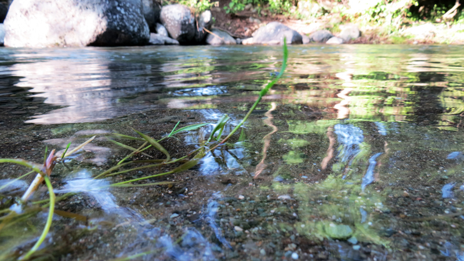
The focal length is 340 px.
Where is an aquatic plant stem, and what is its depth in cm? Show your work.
Pixel: (258, 98)
Edge pixels: (211, 150), (287, 50)
Size in pixels = sqrt((287 - 211)**2 + (150 - 50)**2) = 126 px
Real size ~ 17.5 cm
Distance from the camera = focal length * real size / size in pixels = 340 * 17.5 / 126 = 47.2 cm
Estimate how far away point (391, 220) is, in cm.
40.5
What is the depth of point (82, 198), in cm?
44.8
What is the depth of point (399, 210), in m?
0.422
